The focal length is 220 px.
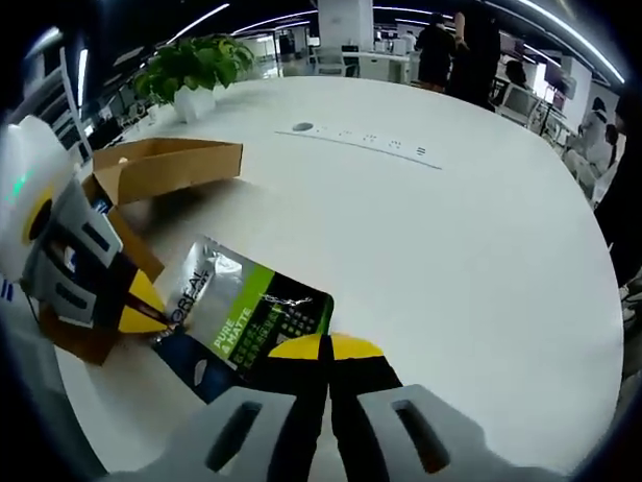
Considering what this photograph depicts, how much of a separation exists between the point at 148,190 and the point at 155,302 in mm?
94

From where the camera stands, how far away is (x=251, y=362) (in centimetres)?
13.2

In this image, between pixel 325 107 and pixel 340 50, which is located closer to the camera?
pixel 325 107

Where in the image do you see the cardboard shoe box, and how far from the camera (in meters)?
(164, 169), 0.150 meters

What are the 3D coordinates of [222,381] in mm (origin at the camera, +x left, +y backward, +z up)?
(70, -121, -99)

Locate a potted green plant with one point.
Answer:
[195,65]

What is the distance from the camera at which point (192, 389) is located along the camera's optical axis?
0.374 ft

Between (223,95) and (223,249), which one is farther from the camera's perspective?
(223,95)

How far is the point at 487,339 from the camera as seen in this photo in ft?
0.399

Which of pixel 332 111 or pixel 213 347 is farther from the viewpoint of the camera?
pixel 332 111

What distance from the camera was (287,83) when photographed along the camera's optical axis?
70.7 cm

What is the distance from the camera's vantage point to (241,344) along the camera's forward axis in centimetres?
13.9

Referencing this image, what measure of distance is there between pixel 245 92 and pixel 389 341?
3.110 ft

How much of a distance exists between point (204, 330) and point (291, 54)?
5.982 m

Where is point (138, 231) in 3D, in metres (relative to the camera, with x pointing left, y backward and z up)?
(0.257, -0.229, 0.013)

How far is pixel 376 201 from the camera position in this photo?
224 millimetres

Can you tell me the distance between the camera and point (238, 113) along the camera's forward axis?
0.491 metres

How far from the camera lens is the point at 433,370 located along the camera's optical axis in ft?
0.383

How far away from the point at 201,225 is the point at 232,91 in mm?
912

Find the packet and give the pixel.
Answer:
(242, 315)

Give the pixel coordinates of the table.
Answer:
(461,252)
